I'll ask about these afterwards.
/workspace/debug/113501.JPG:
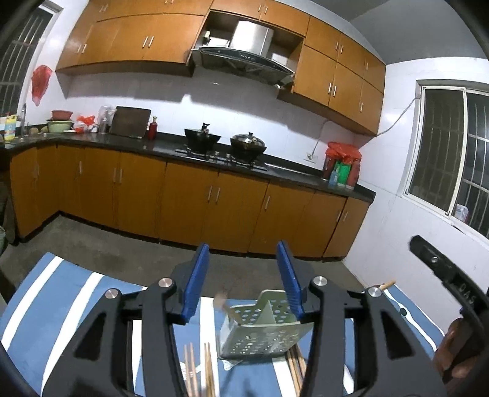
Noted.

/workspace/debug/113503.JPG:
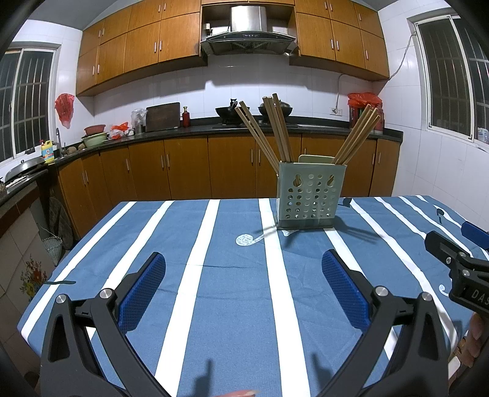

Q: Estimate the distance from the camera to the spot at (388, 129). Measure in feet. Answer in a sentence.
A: From the viewpoint of this photo, the spot at (388, 129) is 5.1 ft away.
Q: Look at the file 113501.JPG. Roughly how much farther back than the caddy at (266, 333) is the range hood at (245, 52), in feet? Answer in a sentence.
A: How much farther the range hood at (245, 52) is than the caddy at (266, 333) from the camera: 3.0 ft.
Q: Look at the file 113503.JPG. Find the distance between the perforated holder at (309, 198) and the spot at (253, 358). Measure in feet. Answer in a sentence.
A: The vector from the perforated holder at (309, 198) to the spot at (253, 358) has a length of 1.0 ft.
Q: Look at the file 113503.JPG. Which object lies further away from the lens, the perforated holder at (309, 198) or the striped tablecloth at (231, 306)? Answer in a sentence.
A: From the camera's viewpoint, the farther of the perforated holder at (309, 198) and the striped tablecloth at (231, 306) is the perforated holder.
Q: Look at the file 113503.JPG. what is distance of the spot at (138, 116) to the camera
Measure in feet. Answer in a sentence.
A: The spot at (138, 116) is at a depth of 5.7 ft.
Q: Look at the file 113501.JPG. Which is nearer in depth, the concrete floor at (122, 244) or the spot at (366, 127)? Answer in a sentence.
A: For the concrete floor at (122, 244) versus the spot at (366, 127), closer to the camera is the concrete floor at (122, 244).
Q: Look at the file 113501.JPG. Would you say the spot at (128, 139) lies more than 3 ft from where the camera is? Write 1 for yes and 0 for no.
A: 1
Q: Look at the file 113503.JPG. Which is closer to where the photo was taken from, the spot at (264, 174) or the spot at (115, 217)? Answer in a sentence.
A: Depth-wise, of the spot at (264, 174) and the spot at (115, 217), the nearer is the spot at (115, 217).
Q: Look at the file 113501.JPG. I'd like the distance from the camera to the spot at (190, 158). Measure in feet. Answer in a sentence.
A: Seen from the camera, the spot at (190, 158) lies at a depth of 4.1 ft.
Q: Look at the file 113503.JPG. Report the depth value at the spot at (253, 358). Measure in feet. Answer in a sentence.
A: From where the picture was taken, the spot at (253, 358) is about 0.5 ft away.
